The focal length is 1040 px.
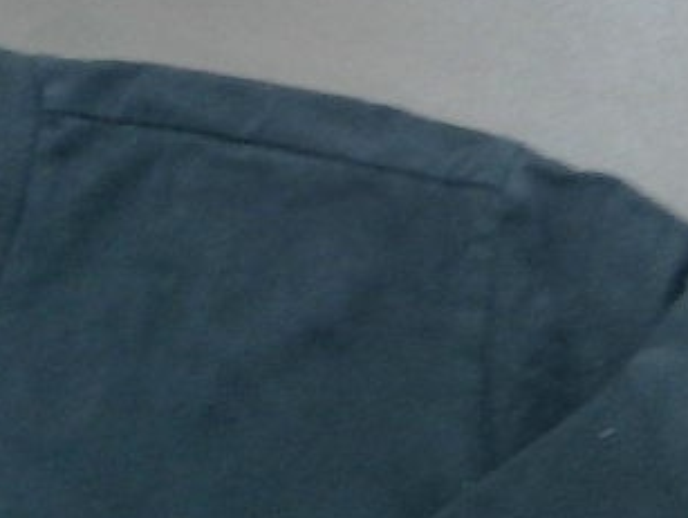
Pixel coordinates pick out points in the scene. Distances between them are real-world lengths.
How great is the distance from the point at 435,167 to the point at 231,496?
9.7 cm

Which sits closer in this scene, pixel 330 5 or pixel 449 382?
pixel 449 382

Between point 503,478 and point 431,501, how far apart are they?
0.02 meters

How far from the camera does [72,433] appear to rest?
0.26 m

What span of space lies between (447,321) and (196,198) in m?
0.07

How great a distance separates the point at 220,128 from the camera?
10.79 inches

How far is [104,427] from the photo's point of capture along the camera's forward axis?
262 mm

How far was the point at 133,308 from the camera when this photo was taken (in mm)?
267

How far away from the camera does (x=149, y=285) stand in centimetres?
26.8

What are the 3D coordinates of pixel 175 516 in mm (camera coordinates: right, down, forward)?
(-41, 63, 256)

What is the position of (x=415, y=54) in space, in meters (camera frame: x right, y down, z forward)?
(0.019, -0.055, 0.279)

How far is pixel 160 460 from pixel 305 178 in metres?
0.08

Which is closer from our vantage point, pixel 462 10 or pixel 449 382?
pixel 449 382

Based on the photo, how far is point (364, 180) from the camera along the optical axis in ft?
0.88

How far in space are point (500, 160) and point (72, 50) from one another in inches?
4.89

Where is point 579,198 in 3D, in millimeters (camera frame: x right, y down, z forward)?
(59, -15, 259)

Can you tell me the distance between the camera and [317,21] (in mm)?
285

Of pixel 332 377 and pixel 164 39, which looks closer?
pixel 332 377

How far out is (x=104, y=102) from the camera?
0.906 feet

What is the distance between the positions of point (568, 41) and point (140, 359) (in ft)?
0.46

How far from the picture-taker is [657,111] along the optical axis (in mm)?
267
